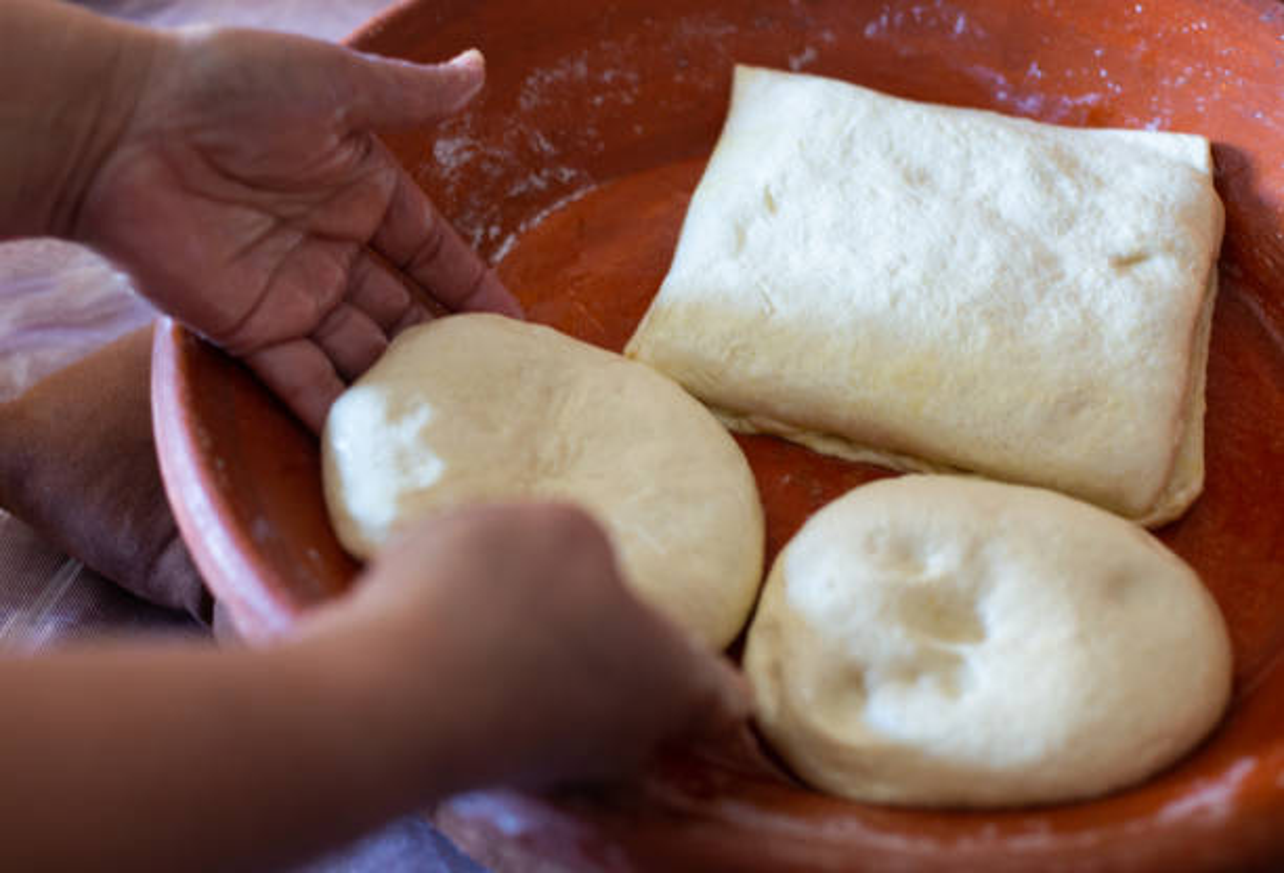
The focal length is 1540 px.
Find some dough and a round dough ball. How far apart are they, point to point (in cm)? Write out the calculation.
Dough: pixel (949, 290), depth ~ 61.4 cm
Round dough ball: pixel (980, 649), depth ~ 51.7 cm
Offset across the image ~ 13.0 cm
Depth offset = 61.4 - 51.7 = 9.7 cm
Distance = sqrt(offset across the image**2 + depth offset**2) = sqrt(13.0**2 + 9.7**2) = 16.2 cm
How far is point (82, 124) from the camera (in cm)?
54.5
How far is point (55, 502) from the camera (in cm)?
63.3
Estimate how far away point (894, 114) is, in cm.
68.4
